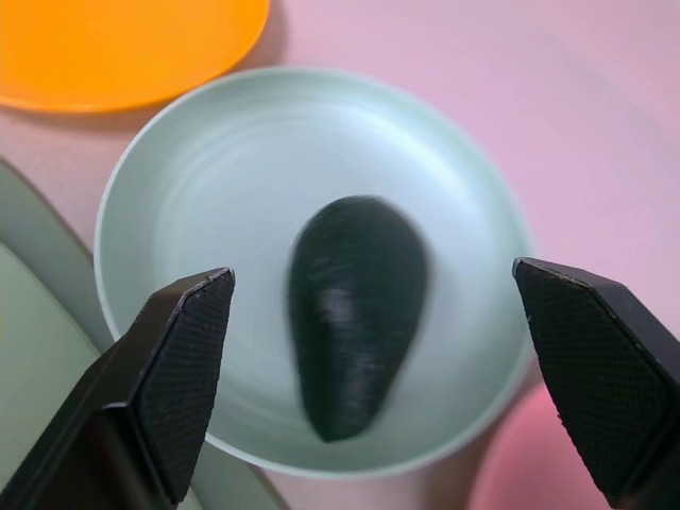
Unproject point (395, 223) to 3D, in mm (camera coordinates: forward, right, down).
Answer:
(161, 23, -12)

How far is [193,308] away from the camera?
77 millimetres

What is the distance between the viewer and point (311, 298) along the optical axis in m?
0.144

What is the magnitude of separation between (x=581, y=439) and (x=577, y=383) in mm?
10

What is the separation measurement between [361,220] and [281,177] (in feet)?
0.237

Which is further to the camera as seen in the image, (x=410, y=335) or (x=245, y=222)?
(x=245, y=222)

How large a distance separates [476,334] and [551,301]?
11.4 centimetres

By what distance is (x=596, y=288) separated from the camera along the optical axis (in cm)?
7.5

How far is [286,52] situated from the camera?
0.258 m

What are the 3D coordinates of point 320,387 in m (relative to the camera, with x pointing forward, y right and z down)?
(0.139, -0.005, 0.044)

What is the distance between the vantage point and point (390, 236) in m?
0.157

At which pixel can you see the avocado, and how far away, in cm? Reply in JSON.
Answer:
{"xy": [357, 324], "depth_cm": 14.0}

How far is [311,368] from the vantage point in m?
0.141

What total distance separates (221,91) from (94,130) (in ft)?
0.215

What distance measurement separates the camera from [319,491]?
6.16 inches

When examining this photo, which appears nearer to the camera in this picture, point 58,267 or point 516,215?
point 58,267

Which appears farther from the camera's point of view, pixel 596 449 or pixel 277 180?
pixel 277 180

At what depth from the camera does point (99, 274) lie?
15.0cm
